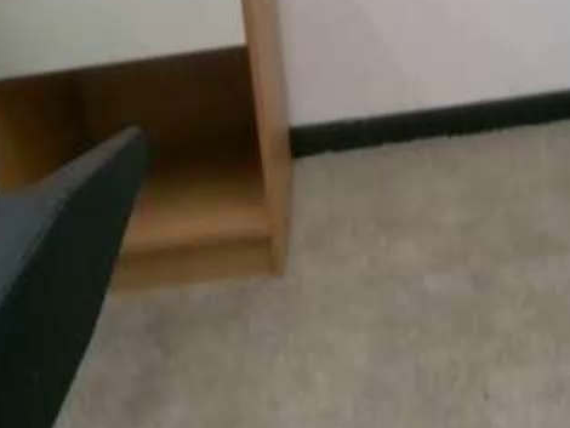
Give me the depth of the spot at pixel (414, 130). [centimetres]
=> Around 114.8 centimetres.
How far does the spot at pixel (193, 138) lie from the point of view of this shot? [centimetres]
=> About 113.5 centimetres from the camera.
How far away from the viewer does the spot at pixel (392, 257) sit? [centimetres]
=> Maybe 89.0 centimetres.
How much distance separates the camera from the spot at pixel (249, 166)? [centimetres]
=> I'd say 102.1 centimetres.
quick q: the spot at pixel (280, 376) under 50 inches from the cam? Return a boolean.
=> true
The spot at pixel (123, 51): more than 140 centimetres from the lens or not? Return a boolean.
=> false
